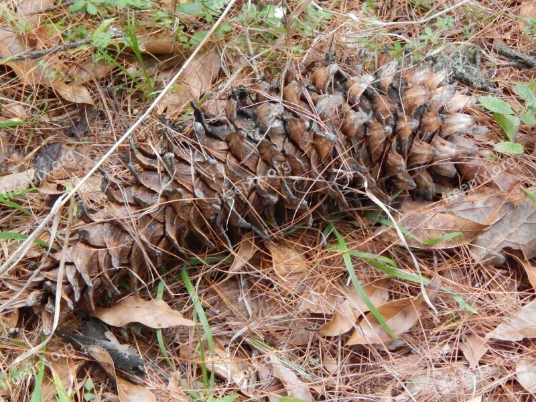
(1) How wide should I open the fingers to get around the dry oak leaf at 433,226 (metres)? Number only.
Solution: 0.018
